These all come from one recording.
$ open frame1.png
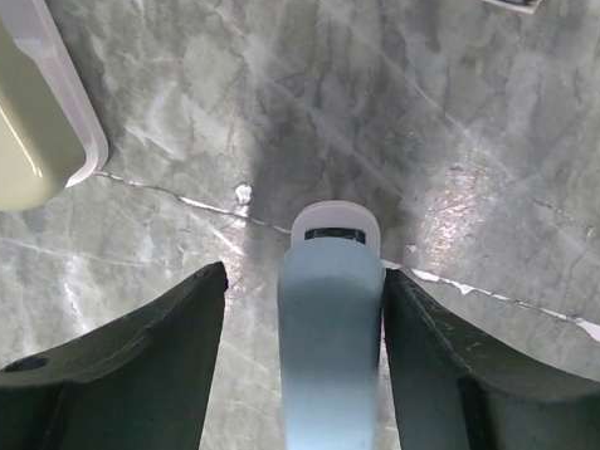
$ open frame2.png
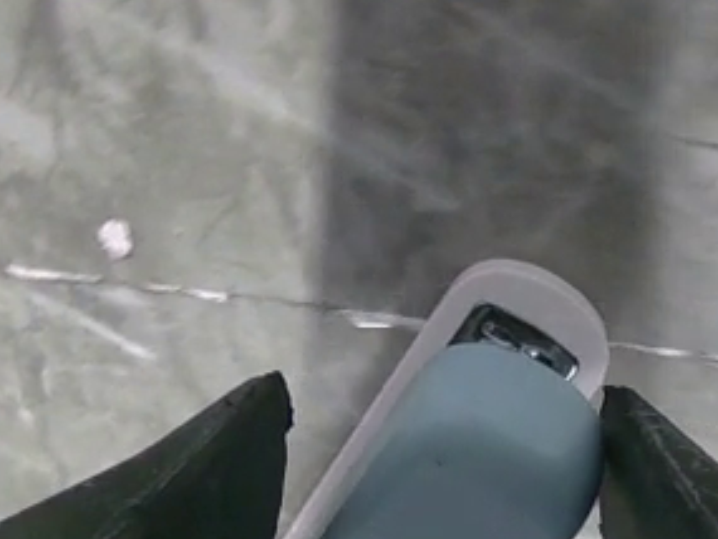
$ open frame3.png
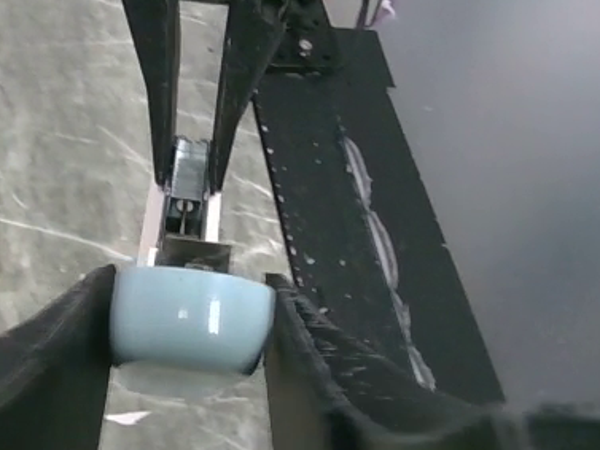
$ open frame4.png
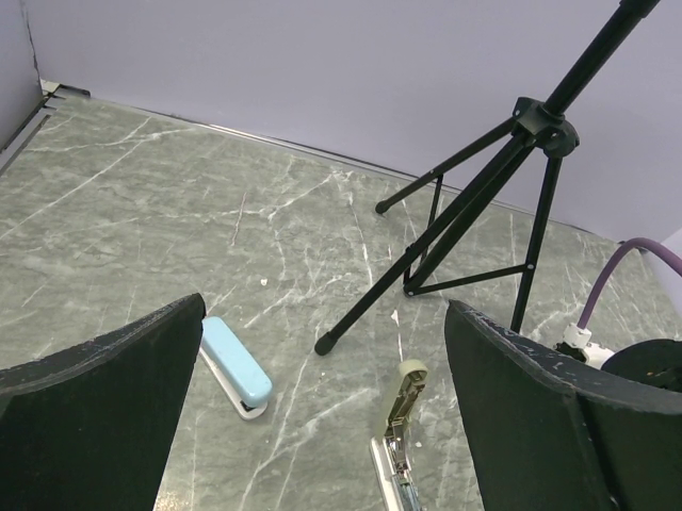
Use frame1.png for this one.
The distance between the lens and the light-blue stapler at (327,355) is 13.5 centimeters.
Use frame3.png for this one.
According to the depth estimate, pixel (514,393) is 41.8 centimeters from the camera.
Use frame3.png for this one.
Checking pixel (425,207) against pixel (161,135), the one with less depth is pixel (161,135).
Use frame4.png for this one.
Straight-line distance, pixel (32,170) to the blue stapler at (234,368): 37.1 centimeters.
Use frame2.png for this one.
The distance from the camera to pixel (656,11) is 14.6 centimeters.
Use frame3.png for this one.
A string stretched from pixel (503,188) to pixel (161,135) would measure 34.9 centimeters.
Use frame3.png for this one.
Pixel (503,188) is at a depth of 50.5 centimeters.
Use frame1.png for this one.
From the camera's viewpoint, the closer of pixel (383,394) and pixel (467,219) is pixel (467,219).
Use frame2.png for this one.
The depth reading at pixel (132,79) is 16.8 centimeters.
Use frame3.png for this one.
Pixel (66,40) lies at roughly 45.9 centimeters from the camera.
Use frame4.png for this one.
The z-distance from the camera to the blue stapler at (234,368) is 39.0 centimeters.
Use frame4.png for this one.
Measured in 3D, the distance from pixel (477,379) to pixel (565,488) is 4.2 centimeters.
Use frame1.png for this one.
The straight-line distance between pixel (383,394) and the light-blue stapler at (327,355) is 6.9 centimeters.
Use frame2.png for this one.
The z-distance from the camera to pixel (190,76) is 16.5 centimeters.
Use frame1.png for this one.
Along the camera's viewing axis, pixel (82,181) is 17.5 centimeters out.
